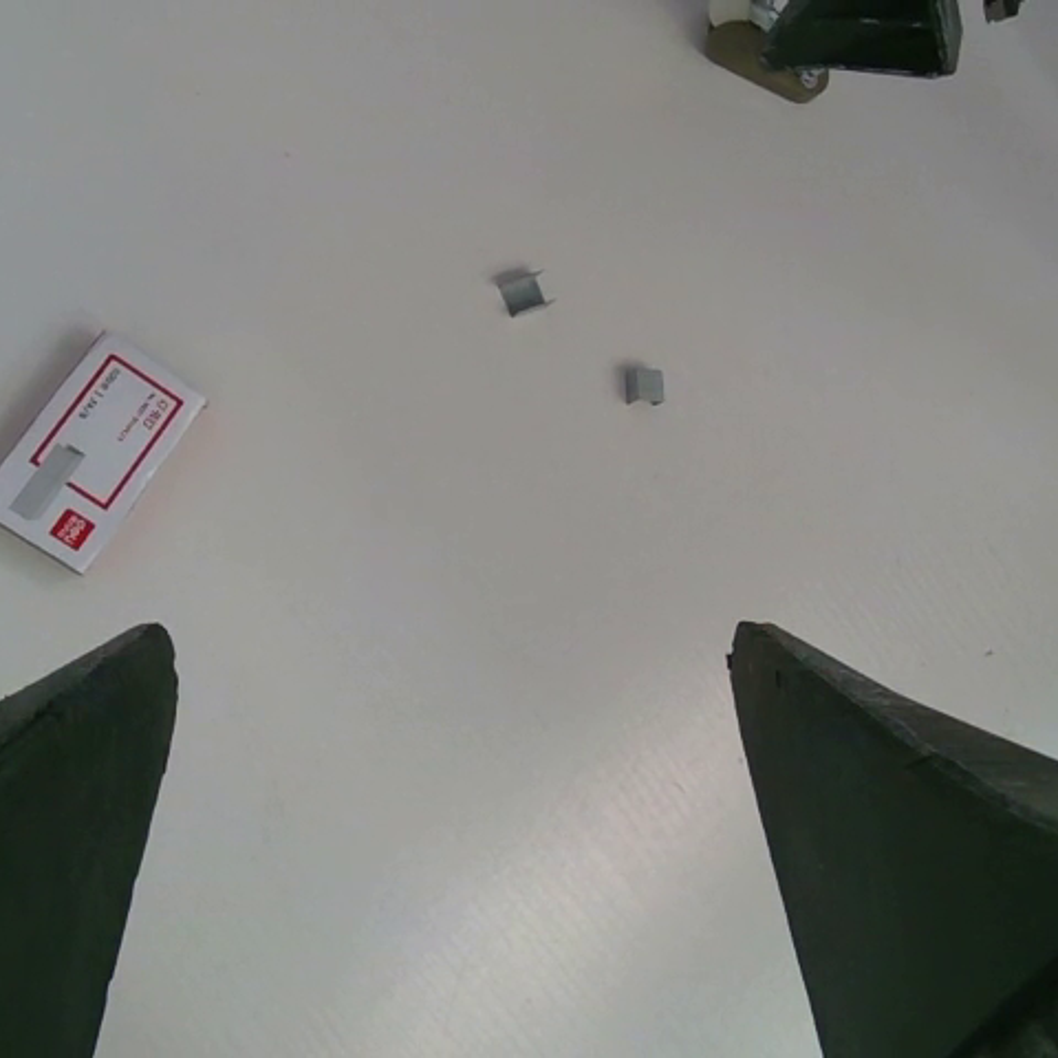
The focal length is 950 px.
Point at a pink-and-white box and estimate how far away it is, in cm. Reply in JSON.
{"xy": [65, 486], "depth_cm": 28.9}
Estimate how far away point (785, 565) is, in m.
0.394
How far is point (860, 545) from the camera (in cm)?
40.9
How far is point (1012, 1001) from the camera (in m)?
0.075
